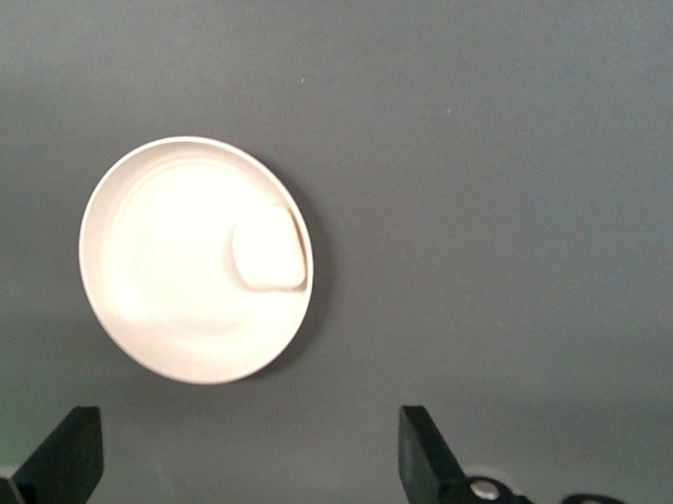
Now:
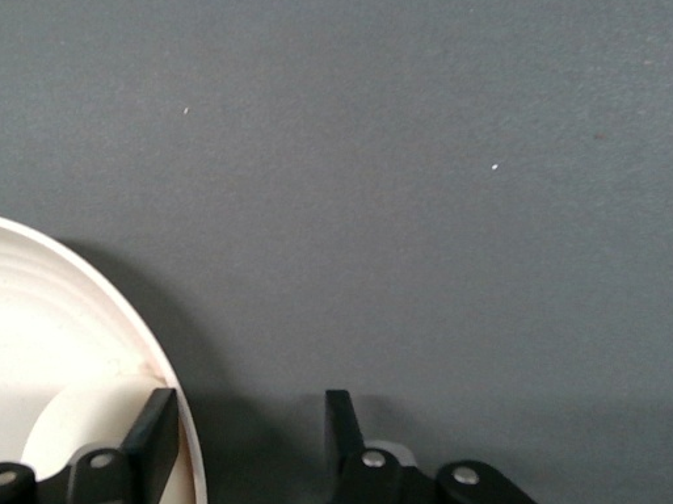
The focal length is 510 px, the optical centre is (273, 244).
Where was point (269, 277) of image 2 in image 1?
[347, 162]
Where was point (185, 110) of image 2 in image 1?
[302, 80]
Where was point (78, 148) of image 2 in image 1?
[247, 99]
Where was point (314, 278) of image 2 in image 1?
[369, 162]
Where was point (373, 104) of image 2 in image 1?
[398, 77]
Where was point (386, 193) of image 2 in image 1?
[403, 121]
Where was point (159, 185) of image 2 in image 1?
[291, 118]
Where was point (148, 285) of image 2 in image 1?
[288, 168]
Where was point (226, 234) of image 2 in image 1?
[326, 142]
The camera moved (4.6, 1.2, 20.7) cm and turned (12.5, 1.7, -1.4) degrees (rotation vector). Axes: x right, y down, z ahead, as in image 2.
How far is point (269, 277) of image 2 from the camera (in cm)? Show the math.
Same point in image 1: (347, 162)
Lens distortion: small
Without the rotation = (347, 162) rotated by (-12.5, -1.7, 1.4) degrees = (331, 276)
Parallax in x = 331 - 269 = 62 px
Pixels from centre = 331 - 273 = 58 px
Depth = (focal length × move right - pixels from centre × move ahead) / parallax = (510 × 4.6 - 58 × 20.7) / 62 = (2346 - 1200.6) / 62 = 1145.4 / 62 = 18.5 cm
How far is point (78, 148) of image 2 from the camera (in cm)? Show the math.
Same point in image 1: (247, 99)
Lens distortion: small
Without the rotation = (247, 99) rotated by (-12.5, -1.7, 1.4) degrees = (235, 213)
Parallax in x = 235 - 78 = 157 px
Pixels from centre = 235 - 273 = -38 px
Depth = (focal length × move right - pixels from centre × move ahead) / parallax = (510 × 4.6 - (-38) × 20.7) / 157 = (2346 - (-786.6)) / 157 = 3132.6 / 157 = 20.0 cm
